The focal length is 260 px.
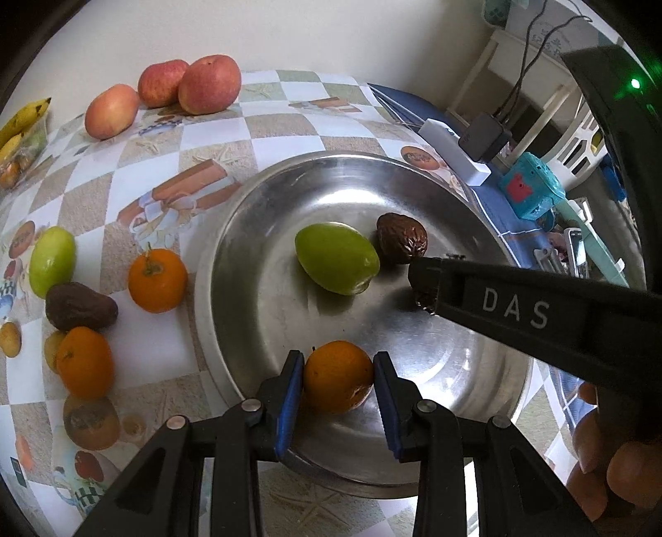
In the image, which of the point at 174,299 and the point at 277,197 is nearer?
the point at 174,299

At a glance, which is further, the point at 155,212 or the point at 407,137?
the point at 407,137

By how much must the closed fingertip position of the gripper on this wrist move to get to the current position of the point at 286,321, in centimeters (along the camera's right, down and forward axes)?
(-2.8, -1.7, 1.2)

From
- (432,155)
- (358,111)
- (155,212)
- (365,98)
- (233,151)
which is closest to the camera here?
(155,212)

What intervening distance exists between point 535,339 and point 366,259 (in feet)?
0.34

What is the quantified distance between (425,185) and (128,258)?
24.0cm

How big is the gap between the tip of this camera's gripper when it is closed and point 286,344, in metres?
0.03

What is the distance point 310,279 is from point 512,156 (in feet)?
1.67

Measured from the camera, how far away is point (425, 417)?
0.234 feet

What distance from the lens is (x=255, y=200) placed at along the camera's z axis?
14.1 centimetres

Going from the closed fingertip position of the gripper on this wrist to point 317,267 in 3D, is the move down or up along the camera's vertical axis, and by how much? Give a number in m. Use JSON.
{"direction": "up", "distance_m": 0.047}

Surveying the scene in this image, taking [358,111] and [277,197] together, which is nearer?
[277,197]

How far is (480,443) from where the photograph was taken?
0.200 feet

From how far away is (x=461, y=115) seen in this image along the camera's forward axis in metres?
0.44

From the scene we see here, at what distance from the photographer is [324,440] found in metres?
0.11

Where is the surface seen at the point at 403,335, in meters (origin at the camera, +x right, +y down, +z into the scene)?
(0.045, 0.030, 0.162)

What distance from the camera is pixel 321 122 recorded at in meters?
0.23

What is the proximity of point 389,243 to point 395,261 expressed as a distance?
0.01 meters

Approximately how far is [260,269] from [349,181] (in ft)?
0.33

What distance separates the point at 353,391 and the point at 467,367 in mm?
107

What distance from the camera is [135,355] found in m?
0.11

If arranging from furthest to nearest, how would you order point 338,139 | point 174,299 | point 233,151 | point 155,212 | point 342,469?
point 338,139 → point 233,151 → point 155,212 → point 174,299 → point 342,469

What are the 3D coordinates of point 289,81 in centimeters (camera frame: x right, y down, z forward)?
(-6.9, -31.2, 28.0)

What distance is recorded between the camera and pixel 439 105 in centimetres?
44.9

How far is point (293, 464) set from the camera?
0.277 feet

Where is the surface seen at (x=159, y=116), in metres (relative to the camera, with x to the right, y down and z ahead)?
(-0.214, -0.213, 0.198)

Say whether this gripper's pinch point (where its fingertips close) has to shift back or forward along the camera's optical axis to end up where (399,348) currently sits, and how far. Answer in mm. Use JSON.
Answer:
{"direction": "forward", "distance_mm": 26}
